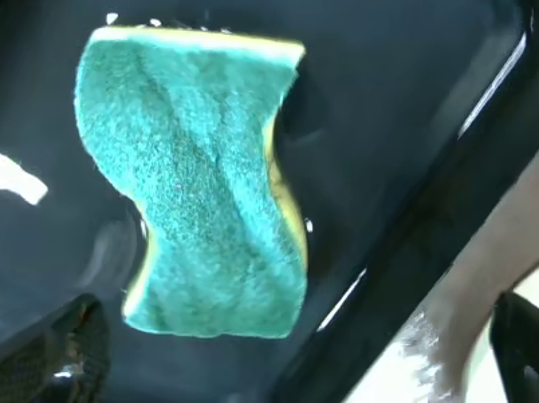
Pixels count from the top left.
To get the teal sponge out of the picture by the longest sideways route, do I slide it left or right?
Answer: right
When the teal sponge is dragged toward the photo's centre, which side of it trails, left or right?
Answer: left
